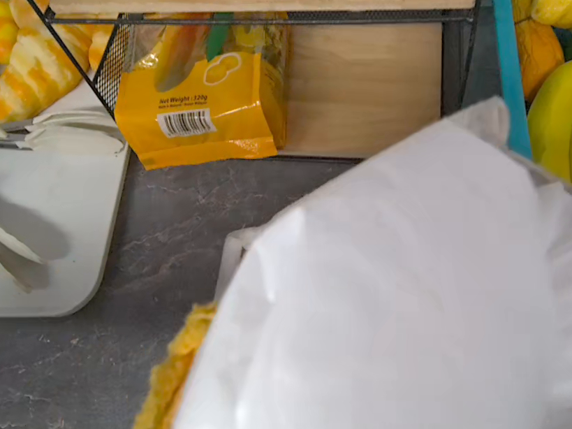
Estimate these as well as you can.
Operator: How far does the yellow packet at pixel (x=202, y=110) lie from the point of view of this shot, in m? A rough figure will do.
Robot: 0.39 meters, roughly.
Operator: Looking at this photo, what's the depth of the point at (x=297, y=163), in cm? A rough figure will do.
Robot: Depth: 44 centimeters.
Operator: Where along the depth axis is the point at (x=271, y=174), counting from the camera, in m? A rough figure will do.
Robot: It's roughly 0.45 meters from the lens.
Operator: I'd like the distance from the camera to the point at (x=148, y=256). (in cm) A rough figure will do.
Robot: Estimated at 43 centimeters.
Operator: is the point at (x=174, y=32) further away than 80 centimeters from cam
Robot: No
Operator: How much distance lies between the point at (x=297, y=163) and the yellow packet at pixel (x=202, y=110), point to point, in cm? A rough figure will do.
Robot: It comes to 10 centimeters.
